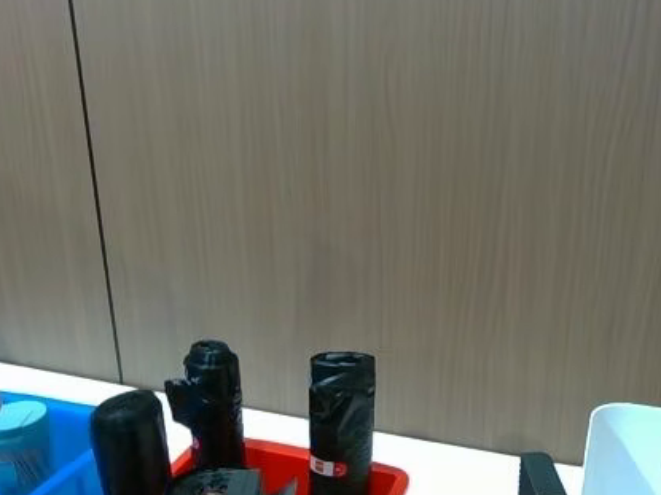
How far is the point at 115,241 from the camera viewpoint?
706 mm

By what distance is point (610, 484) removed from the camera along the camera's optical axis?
0.463 meters

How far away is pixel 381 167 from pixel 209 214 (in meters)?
0.191

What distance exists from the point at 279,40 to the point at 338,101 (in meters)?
0.077

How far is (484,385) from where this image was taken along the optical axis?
590mm

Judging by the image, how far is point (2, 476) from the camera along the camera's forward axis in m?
0.515

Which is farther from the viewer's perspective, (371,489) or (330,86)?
(330,86)

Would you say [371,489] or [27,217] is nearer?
[371,489]

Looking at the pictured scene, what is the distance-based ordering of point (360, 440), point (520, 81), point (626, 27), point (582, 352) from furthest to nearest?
point (582, 352) > point (520, 81) > point (626, 27) > point (360, 440)

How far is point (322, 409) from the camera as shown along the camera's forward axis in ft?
1.361

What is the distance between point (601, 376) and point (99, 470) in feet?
1.373

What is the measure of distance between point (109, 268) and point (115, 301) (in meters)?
0.040

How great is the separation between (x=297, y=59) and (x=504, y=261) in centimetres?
26.0

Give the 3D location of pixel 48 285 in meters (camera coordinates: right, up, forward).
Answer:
(-0.329, -0.046, 0.757)

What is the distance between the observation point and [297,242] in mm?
625

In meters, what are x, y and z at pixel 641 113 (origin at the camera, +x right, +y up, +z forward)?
(0.244, 0.105, 0.481)

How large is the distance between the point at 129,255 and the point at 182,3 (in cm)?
26.8

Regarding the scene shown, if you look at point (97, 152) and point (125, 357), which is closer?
point (97, 152)

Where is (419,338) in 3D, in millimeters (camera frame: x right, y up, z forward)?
(87, -89, 602)

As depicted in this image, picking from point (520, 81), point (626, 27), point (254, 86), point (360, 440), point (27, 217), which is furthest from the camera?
point (27, 217)

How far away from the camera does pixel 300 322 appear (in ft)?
2.121

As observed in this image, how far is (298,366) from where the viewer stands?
661 millimetres

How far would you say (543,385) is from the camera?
1.862ft
